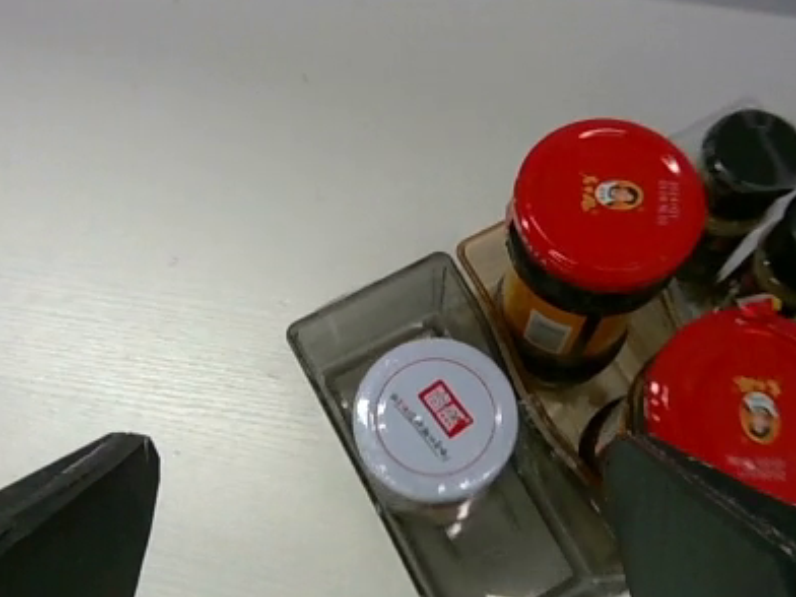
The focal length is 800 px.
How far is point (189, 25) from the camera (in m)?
0.47
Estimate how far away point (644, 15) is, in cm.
46.1
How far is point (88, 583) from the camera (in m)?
0.12
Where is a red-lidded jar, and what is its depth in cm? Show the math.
Position in the image: (608, 206)
Edge pixels: (514, 194), (654, 296)
Apparent size = sqrt((654 - 514)**2 + (296 - 194)**2) = 173 px
Physical size ~ 6.0 cm
Distance = focal length * physical size / apparent size = 800 * 6.0 / 173 = 27.7 cm
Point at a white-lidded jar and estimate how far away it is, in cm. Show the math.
Position in the image: (435, 413)
Edge pixels: (368, 373), (495, 478)
Apparent size = sqrt((495 - 368)**2 + (478 - 373)**2) = 165 px
Physical size ~ 6.0 cm
Distance = focal length * physical size / apparent size = 800 * 6.0 / 165 = 29.1 cm
